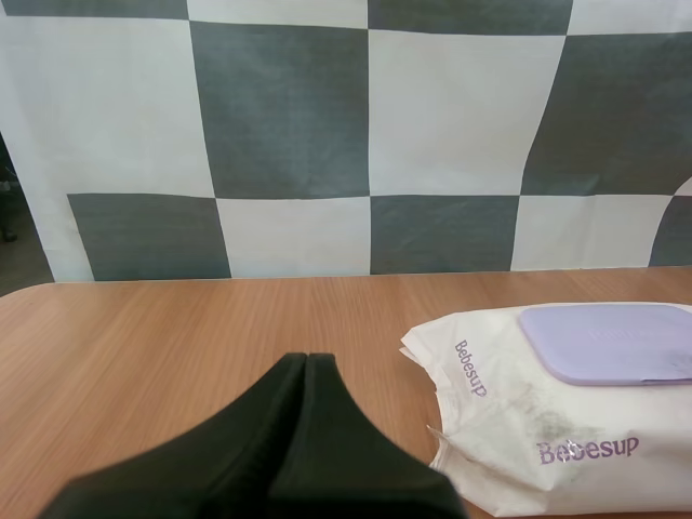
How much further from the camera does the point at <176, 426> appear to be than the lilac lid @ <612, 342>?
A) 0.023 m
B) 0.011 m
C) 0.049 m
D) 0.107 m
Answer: C
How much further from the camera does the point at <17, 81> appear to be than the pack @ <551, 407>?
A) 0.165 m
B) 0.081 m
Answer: A
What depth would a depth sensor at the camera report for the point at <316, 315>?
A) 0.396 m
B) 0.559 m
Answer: A
